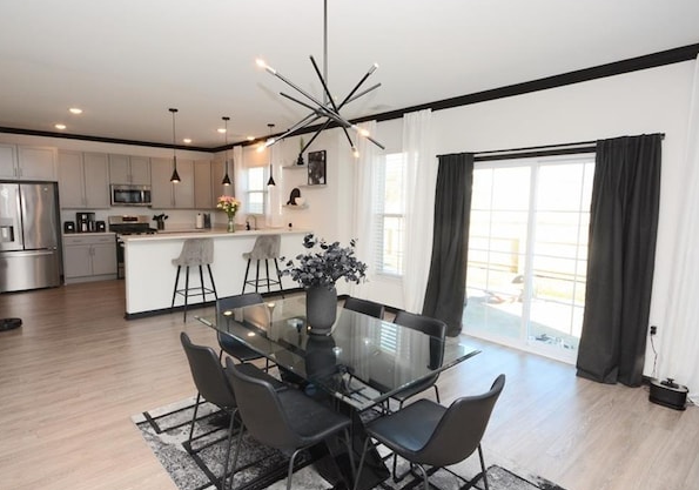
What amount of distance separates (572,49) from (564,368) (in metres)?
2.84

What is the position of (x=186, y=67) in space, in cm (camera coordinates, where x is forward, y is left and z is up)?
(359, 151, 165)

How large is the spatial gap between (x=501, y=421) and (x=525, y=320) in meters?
1.62

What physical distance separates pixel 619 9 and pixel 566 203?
181cm

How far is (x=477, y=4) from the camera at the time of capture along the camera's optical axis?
2.40m

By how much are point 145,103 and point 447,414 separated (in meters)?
5.17

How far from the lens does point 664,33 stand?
278cm

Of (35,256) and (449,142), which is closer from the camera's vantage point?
(449,142)

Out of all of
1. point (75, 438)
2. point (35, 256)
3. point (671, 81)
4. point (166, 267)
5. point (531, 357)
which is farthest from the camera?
point (35, 256)

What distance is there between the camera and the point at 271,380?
99.7 inches

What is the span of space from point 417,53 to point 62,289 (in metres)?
6.71

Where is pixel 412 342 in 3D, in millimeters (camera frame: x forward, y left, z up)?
(2543, -415, -636)

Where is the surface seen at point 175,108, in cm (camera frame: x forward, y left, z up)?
(521, 234, 183)

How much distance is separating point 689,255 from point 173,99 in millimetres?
5417

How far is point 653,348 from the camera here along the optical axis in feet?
10.9

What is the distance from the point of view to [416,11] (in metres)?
2.50

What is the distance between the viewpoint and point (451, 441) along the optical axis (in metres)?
1.66

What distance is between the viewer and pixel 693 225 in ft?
9.86

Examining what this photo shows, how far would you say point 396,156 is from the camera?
5273 millimetres

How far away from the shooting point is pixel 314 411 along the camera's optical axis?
2.11 meters

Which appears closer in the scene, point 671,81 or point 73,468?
point 73,468

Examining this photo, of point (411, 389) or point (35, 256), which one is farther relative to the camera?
point (35, 256)

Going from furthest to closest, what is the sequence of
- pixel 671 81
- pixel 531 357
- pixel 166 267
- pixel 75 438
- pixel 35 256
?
pixel 35 256
pixel 166 267
pixel 531 357
pixel 671 81
pixel 75 438
